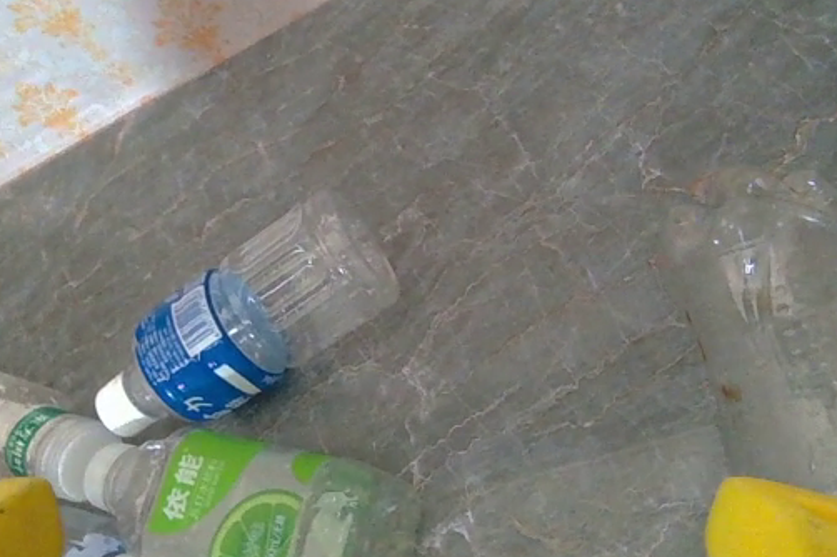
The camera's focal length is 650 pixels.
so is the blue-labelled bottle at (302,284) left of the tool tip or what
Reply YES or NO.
YES.
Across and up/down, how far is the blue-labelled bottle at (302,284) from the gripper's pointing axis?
The gripper should go 1.4 inches to the left and 2.4 inches down.
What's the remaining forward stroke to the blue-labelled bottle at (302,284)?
Looks like 7.3 inches.
